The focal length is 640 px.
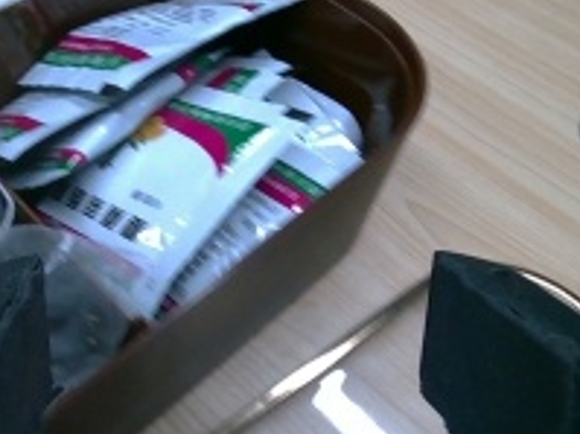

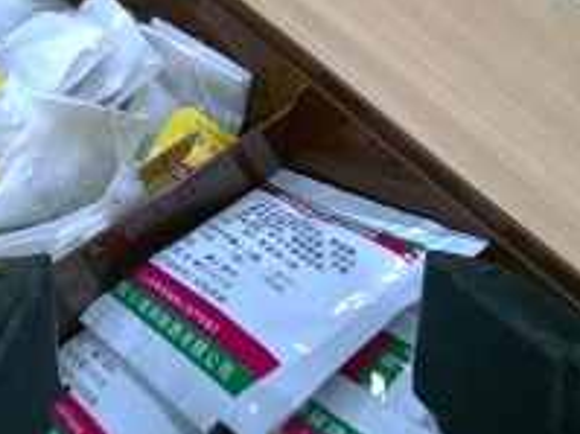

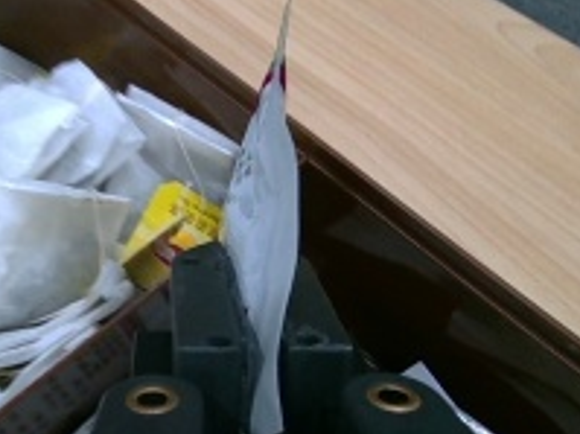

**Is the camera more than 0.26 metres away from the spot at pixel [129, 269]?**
No.

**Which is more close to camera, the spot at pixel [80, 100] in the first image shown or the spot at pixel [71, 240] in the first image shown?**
The spot at pixel [71, 240] in the first image shown.

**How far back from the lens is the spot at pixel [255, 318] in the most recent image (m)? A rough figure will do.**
Approx. 0.09 metres.

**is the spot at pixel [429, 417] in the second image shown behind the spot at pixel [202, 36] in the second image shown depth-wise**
No.

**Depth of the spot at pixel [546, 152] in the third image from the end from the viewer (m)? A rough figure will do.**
Approx. 0.28 metres.

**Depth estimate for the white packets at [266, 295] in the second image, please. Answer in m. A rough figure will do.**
Approx. 0.16 metres.

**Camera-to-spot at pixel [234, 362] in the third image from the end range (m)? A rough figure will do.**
Approx. 0.20 metres.

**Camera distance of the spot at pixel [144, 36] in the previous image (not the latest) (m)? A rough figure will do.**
Approx. 0.19 metres.

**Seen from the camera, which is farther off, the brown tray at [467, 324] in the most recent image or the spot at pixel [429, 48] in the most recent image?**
The spot at pixel [429, 48] in the most recent image.

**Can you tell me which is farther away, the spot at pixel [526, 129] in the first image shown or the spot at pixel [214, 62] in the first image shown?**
The spot at pixel [526, 129] in the first image shown.

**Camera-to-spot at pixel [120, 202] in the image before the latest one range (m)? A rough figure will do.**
Approx. 0.15 metres.

